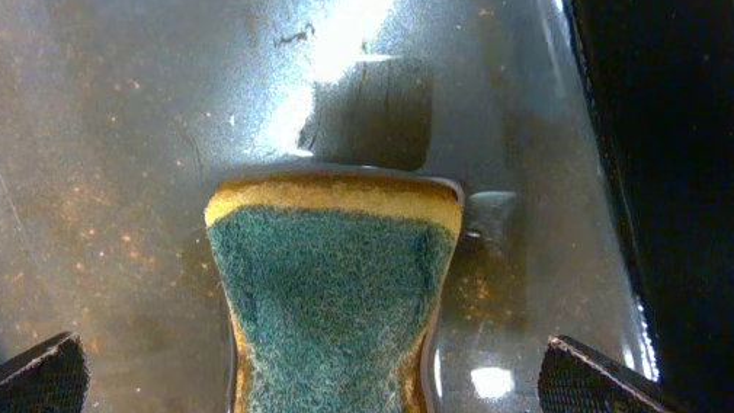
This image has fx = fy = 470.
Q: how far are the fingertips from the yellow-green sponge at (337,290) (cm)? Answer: Around 1.5 cm, I'd say.
